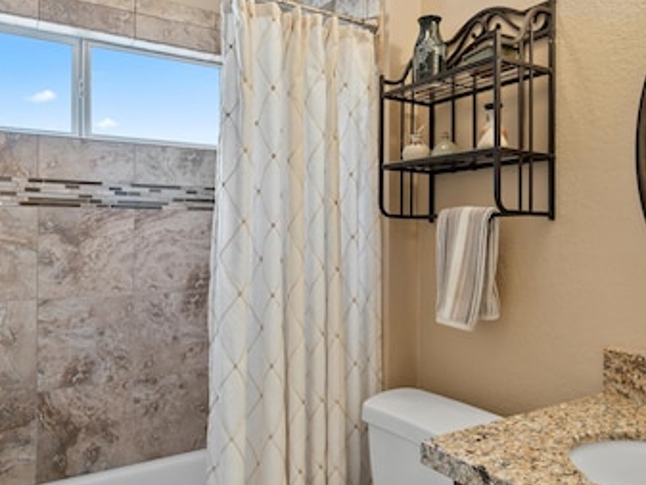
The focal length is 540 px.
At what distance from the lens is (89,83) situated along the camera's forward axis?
2.34m

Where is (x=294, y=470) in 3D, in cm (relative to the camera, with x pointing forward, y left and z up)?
(168, 8, -69)

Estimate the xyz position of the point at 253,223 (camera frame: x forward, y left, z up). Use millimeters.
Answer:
(1613, 201, 58)

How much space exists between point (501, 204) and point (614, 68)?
43cm

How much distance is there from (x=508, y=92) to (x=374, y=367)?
0.98 meters

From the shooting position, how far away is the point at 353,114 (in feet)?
5.96

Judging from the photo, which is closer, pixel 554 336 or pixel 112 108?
pixel 554 336

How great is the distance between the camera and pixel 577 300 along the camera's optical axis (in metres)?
1.41

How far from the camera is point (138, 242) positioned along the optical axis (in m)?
2.32

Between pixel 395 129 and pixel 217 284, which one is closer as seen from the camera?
pixel 217 284

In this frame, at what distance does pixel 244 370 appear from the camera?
1581mm

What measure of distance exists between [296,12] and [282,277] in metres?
0.83

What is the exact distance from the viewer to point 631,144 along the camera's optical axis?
50.5 inches

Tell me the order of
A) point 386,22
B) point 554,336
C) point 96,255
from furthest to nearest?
point 96,255, point 386,22, point 554,336

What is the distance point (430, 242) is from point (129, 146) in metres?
1.32

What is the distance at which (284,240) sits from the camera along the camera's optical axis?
166cm

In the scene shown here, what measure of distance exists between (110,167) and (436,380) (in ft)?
5.04

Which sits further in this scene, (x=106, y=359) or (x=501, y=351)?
(x=106, y=359)

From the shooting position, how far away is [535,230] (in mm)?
1513

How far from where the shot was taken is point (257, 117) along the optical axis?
1.62 meters

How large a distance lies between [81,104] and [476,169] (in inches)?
65.6

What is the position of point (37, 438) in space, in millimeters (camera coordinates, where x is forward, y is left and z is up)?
(2134, 1089, -746)

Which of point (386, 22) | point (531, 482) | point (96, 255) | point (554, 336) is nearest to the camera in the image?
point (531, 482)
